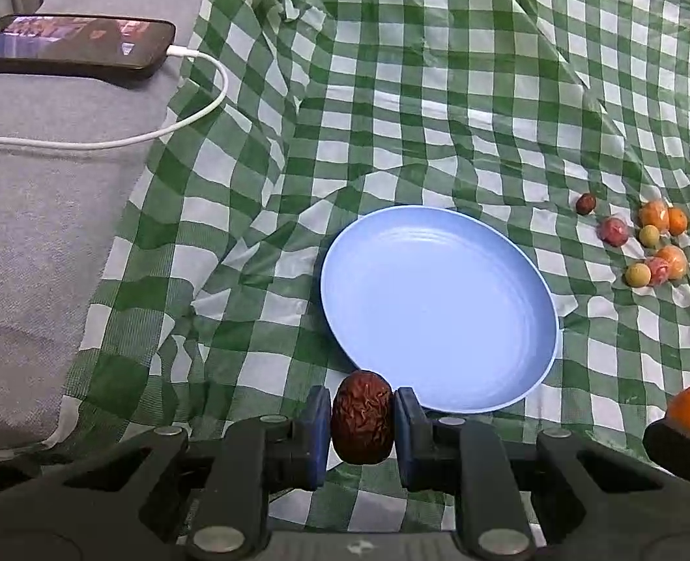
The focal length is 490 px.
the shallow round light-blue plastic plate at (438,314) or the wrinkled dark red-brown dried date at (363,417) nearer camera = wrinkled dark red-brown dried date
pixel (656,323) or the wrinkled green-and-white checked plastic cloth at (444,60) nearer camera = pixel (656,323)
pixel (232,349) or pixel (87,290) nearer camera = pixel (87,290)
pixel (92,272) or pixel (664,284) nearer camera = pixel (92,272)
pixel (496,518) or pixel (191,109) nearer camera = pixel (496,518)
true distance the shallow round light-blue plastic plate at (438,314) to the wrinkled green-and-white checked plastic cloth at (444,60) (cm) = 37.5
